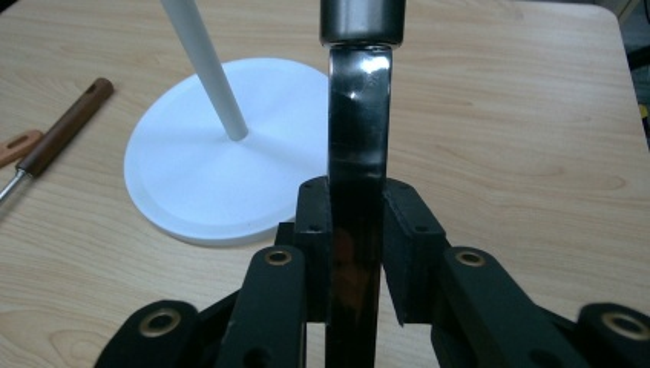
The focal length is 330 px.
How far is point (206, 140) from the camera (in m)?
0.30
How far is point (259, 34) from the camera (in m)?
0.40
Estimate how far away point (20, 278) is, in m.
0.26
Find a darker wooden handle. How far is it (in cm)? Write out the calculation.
Position in the image: (82, 111)
Endpoints: (26, 172), (107, 82)
Apparent size = √((107 − 26)² + (172 − 82)²) = 121 px
True size ≈ 11.9 cm
Distance = focal length × true size ÷ apparent size = 330 × 11.9 ÷ 121 = 32.5 cm
